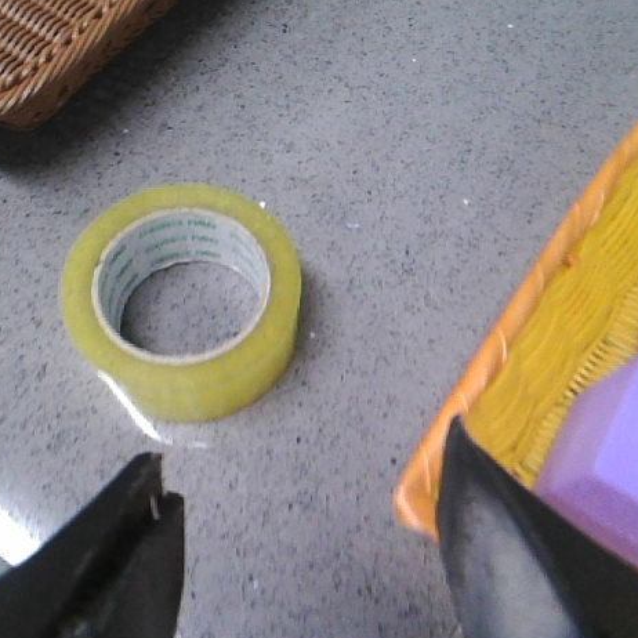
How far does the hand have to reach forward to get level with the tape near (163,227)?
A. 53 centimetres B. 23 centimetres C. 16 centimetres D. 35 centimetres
B.
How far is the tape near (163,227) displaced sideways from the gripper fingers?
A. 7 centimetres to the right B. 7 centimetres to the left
B.
